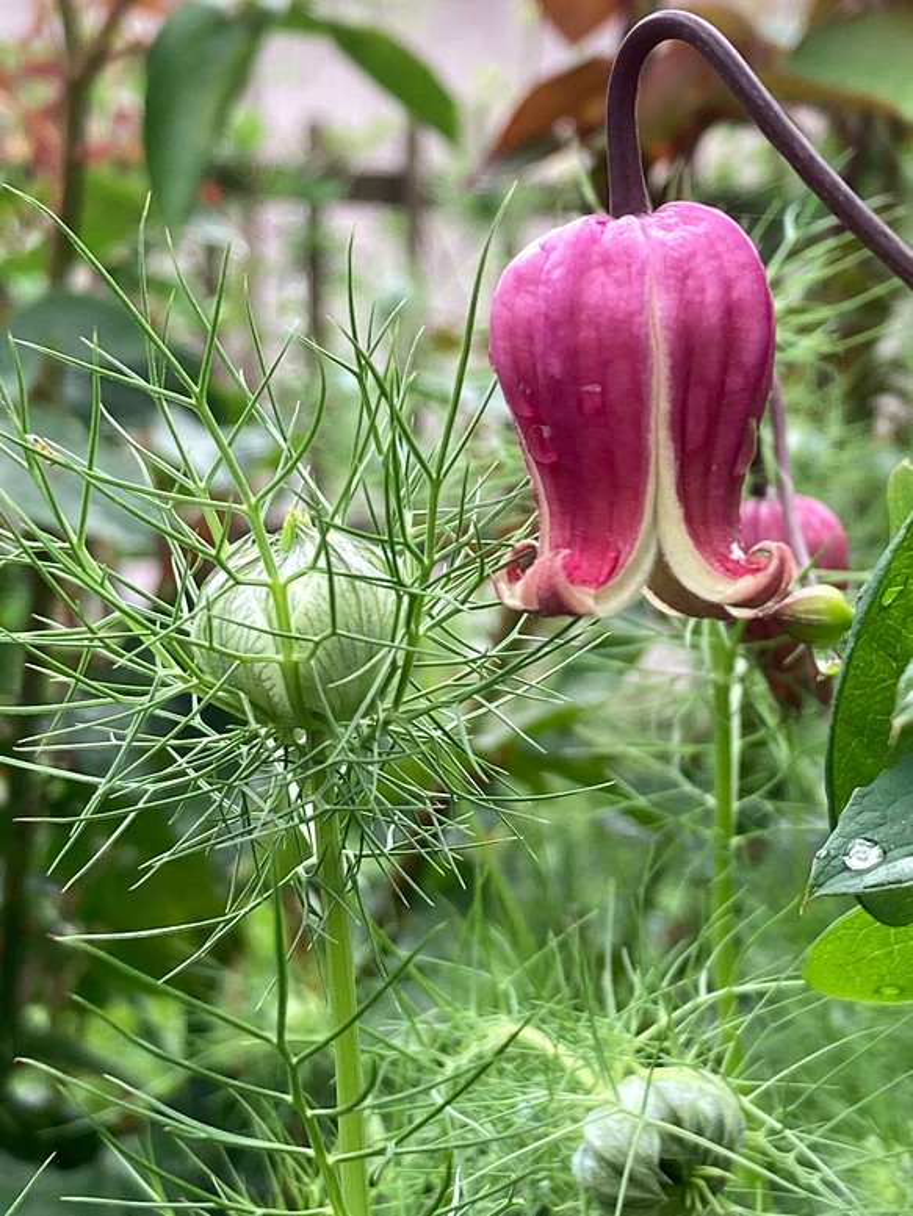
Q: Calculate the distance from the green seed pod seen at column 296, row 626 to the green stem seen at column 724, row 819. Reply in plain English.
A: The real-world distance between the green seed pod seen at column 296, row 626 and the green stem seen at column 724, row 819 is approximately 8.1 centimeters.
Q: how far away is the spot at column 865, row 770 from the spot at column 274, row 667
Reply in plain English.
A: Taking depth into account, the spot at column 274, row 667 and the spot at column 865, row 770 are 4.9 centimeters apart.
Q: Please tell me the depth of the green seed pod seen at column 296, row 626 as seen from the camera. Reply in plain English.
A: The green seed pod seen at column 296, row 626 lies at roughly 17.0 centimeters from the camera.
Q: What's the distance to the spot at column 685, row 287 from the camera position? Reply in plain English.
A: The z-distance from the camera to the spot at column 685, row 287 is 16.9 centimeters.
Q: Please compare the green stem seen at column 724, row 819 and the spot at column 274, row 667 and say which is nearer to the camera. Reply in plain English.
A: Between the green stem seen at column 724, row 819 and the spot at column 274, row 667, the one closer to the camera is the spot at column 274, row 667.
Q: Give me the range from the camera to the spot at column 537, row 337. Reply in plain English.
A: From the look of it, the spot at column 537, row 337 is 17.2 centimeters from the camera.
